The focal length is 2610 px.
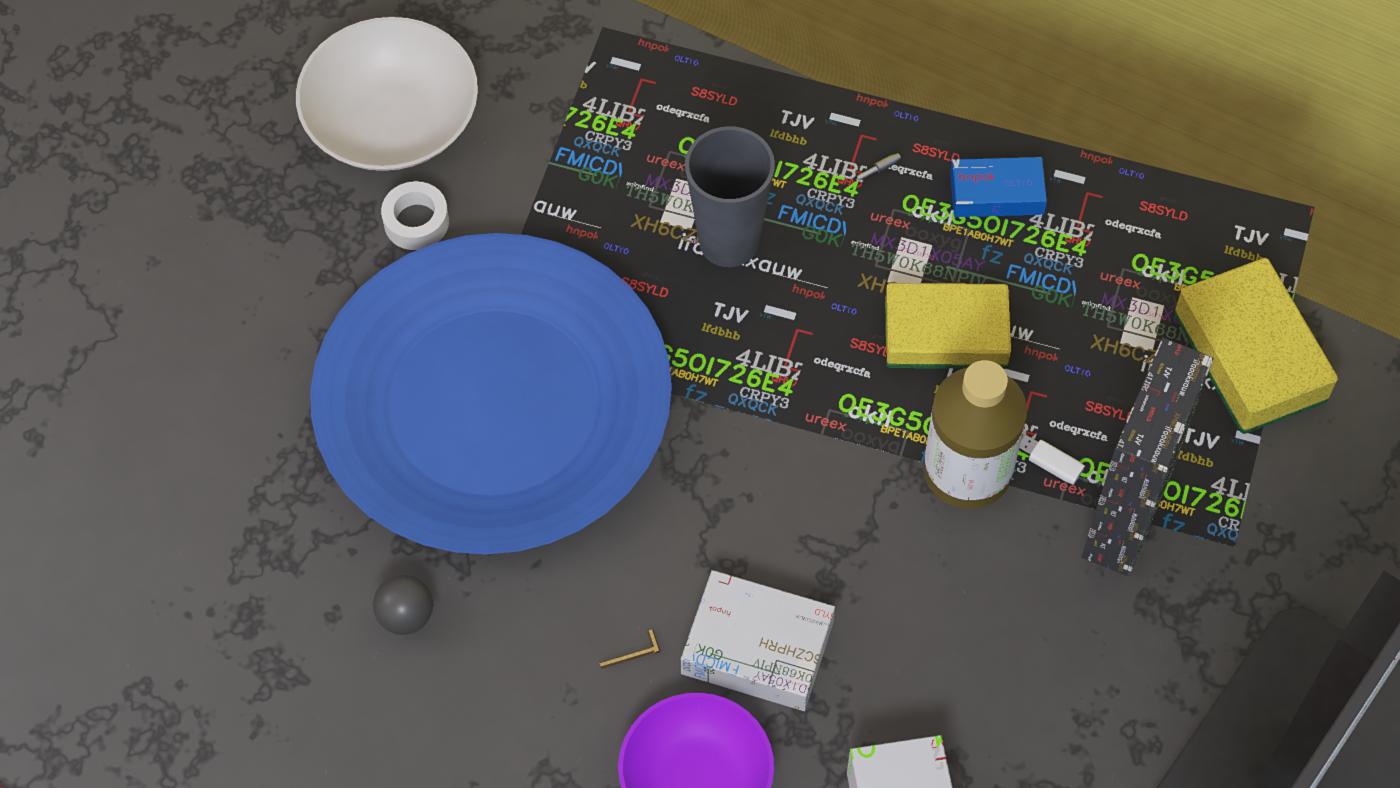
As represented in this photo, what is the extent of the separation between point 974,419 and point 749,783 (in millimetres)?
297

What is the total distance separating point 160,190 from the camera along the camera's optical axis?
2046 millimetres

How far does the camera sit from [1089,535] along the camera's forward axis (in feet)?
6.108

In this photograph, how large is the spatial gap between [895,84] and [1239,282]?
2.660 ft

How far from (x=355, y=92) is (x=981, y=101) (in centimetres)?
80.3

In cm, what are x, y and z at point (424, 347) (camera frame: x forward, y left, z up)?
(197.6, 20.8, 3.5)

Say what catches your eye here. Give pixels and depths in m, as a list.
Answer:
- sponge [946,325]: 1.955 m
- plug [1051,459]: 1.924 m

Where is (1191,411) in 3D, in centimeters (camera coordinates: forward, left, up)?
(174.9, -32.9, -1.2)

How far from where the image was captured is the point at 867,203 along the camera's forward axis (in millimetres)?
2037

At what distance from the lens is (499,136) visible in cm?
206.7

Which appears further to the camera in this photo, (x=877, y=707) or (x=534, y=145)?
(x=534, y=145)

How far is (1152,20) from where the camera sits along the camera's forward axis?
7.896ft

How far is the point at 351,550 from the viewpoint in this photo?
190.5 centimetres

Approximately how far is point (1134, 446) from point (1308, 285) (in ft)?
3.164

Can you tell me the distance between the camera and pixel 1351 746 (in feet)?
5.976

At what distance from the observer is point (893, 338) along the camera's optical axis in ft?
6.398

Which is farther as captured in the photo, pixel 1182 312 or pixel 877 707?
pixel 1182 312

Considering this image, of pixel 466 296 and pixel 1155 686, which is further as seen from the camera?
pixel 466 296
